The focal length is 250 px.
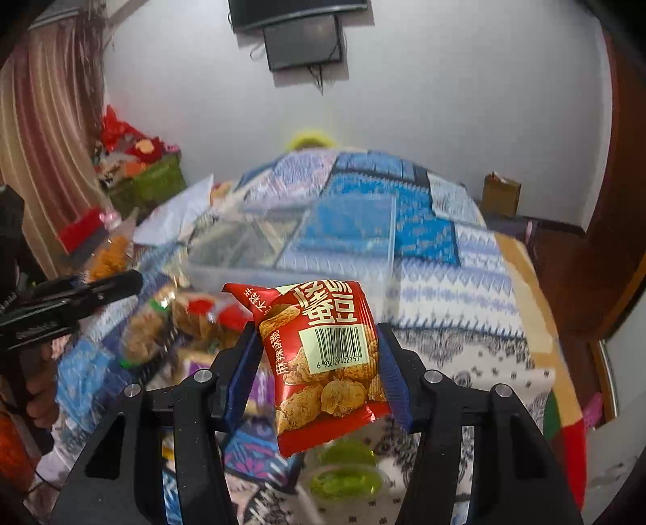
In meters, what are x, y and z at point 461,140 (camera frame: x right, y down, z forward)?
(0.807, -0.707, 1.078)

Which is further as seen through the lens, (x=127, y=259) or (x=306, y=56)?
(x=306, y=56)

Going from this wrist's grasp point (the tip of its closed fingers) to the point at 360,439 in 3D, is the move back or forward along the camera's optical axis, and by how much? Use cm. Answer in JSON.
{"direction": "forward", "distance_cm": 3.4}

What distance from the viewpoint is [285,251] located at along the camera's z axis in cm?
38.4

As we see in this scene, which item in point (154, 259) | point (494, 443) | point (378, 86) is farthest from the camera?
point (378, 86)

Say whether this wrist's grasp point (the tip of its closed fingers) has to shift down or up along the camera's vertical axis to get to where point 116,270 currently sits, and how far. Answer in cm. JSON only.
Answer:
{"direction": "up", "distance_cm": 3.5}

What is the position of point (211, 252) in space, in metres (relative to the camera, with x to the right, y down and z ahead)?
(-0.191, -0.029, 0.432)

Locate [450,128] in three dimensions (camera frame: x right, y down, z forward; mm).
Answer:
(727, -753, 1054)

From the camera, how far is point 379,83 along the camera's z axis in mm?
995

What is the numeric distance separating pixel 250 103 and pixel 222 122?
0.753 ft

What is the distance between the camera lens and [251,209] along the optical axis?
51.0 centimetres

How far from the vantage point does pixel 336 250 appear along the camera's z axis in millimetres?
364

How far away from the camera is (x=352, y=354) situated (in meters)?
0.10

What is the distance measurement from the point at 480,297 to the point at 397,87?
1230 millimetres

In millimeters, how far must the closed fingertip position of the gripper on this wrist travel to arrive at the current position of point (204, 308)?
111

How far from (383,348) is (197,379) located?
0.07m

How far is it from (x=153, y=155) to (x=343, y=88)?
1266 millimetres

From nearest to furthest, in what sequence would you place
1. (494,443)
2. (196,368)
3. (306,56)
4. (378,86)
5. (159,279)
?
1. (494,443)
2. (196,368)
3. (159,279)
4. (306,56)
5. (378,86)

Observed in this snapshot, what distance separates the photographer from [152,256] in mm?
505

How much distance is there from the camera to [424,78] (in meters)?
0.91

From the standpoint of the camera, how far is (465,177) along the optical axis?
3.988 feet

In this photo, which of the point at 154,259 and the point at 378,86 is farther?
the point at 378,86

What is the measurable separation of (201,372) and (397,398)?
68 mm

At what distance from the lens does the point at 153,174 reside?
1.28 m

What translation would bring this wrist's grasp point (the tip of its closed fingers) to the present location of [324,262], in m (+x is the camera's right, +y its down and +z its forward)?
(0.011, -0.045, 0.222)

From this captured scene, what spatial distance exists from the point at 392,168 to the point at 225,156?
1287mm

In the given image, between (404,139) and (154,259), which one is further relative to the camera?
(404,139)
